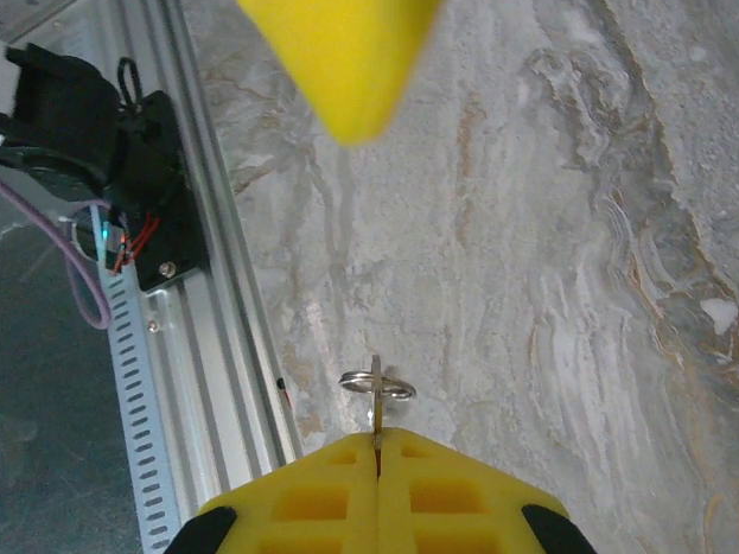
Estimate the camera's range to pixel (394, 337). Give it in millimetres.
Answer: 339 millimetres.
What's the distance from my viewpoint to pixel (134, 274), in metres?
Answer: 0.431 metres.
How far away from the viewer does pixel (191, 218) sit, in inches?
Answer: 16.2 inches.
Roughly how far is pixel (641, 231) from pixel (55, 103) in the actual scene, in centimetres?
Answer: 39.4 centimetres.
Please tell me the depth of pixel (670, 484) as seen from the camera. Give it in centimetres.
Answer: 26.8 centimetres.
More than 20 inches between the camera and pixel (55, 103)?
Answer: Nope.
